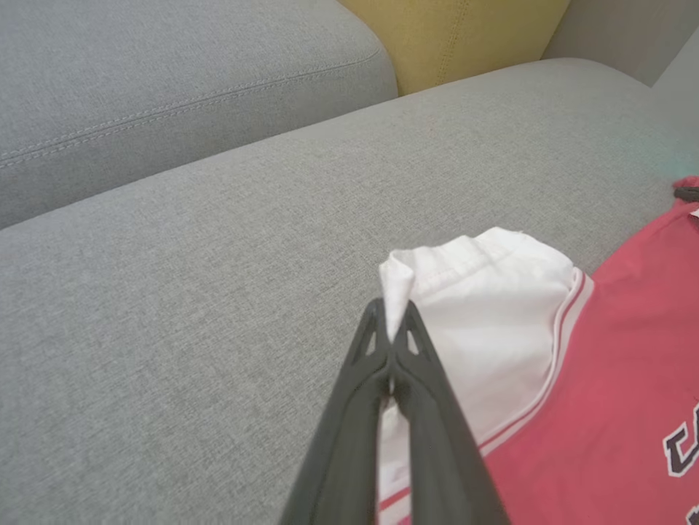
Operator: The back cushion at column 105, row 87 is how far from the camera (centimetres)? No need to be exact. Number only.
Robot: 35
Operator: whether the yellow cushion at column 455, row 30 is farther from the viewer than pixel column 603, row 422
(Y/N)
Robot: Y.
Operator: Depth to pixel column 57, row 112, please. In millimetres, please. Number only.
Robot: 330
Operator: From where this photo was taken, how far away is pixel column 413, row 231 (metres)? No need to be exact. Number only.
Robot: 0.23
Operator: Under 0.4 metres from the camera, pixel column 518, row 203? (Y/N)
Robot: Y.
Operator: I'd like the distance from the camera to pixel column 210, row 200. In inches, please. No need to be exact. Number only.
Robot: 10
